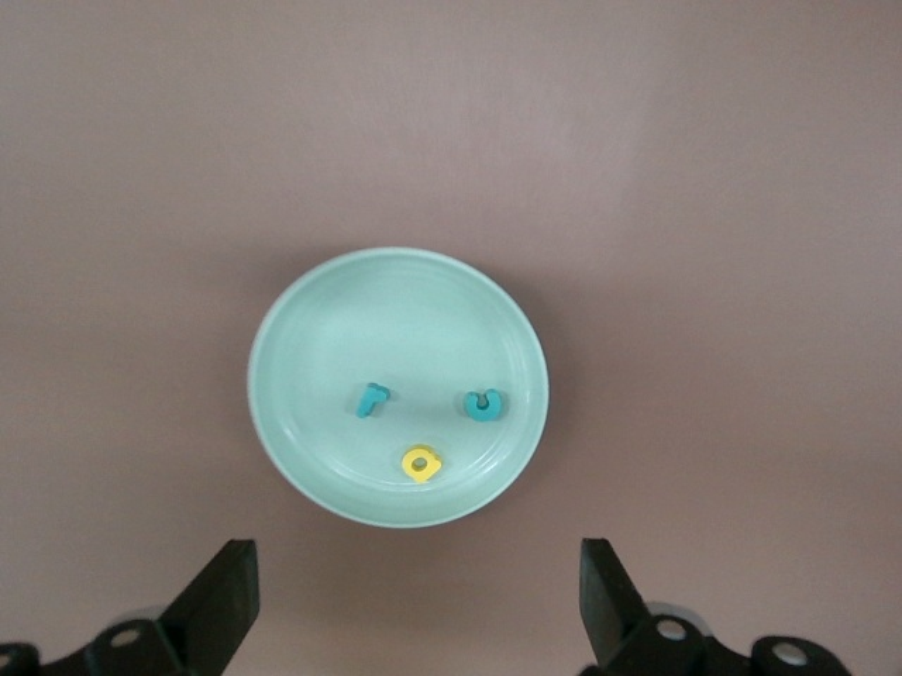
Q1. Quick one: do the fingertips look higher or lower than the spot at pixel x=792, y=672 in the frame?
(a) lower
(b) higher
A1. (b)

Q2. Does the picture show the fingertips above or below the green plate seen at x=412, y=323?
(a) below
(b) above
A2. (a)

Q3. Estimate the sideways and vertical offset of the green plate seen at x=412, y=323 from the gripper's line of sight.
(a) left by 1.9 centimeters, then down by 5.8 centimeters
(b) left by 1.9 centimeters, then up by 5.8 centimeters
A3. (b)

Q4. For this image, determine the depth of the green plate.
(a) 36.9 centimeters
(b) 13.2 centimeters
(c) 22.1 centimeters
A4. (a)

